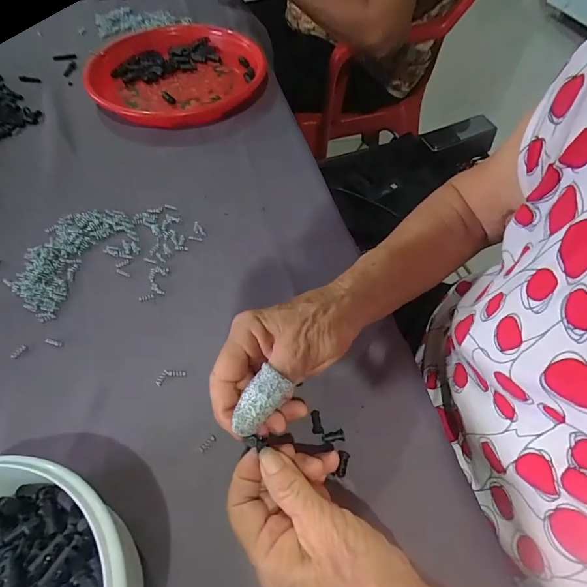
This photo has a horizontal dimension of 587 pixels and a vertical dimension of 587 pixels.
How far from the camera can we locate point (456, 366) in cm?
32.0

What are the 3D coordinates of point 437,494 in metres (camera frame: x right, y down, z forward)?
(0.103, 0.143, 0.270)

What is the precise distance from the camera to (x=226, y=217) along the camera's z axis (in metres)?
0.417

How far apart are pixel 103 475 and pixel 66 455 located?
0.035 m

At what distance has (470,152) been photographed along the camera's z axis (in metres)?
0.692

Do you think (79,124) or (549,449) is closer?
(549,449)

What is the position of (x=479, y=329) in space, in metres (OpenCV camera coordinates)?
(0.130, 0.025, 0.264)

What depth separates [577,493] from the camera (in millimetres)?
195

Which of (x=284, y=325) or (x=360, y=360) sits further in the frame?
(x=360, y=360)

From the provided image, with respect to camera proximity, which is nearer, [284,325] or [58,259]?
[284,325]

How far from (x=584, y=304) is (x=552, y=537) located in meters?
0.135

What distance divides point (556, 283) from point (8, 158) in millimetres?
588

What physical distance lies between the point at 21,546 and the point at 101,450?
0.084m

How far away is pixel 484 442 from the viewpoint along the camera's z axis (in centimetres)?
27.1

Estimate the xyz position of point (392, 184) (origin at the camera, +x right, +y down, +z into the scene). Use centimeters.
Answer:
(16.6, -18.2, 63.4)

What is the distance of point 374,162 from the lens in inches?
26.65

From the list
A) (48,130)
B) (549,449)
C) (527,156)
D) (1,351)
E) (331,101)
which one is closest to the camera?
(549,449)

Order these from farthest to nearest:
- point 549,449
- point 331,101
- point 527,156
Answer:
point 331,101 > point 527,156 > point 549,449

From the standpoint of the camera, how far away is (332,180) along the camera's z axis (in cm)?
64.6

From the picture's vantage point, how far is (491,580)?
9.37 inches

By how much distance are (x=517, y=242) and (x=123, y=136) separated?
1.567 feet

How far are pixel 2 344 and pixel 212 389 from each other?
222 mm

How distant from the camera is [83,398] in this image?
1.006ft
